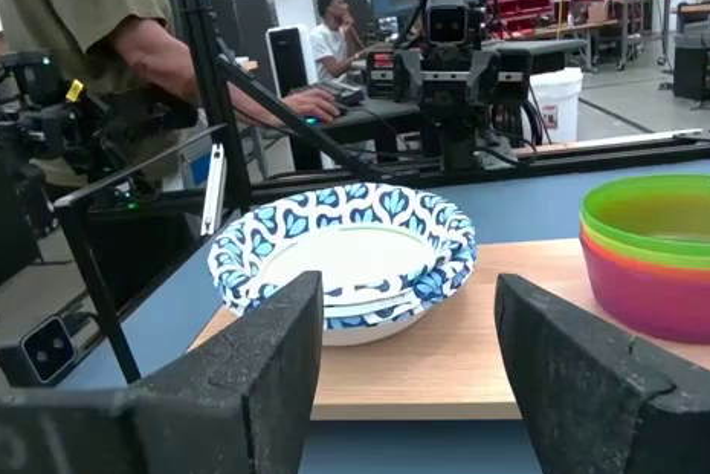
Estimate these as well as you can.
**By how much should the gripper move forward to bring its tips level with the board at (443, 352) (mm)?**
160 millimetres.

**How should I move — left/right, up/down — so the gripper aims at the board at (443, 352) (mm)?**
Right 40 millimetres / down 135 millimetres.

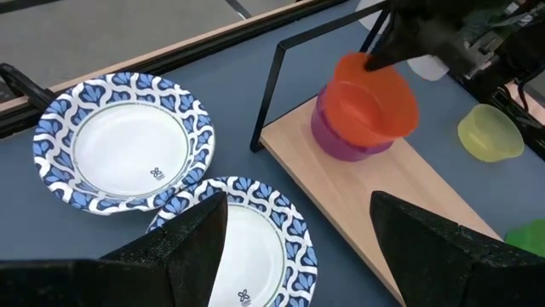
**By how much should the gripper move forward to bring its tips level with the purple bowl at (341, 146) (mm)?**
238 millimetres.

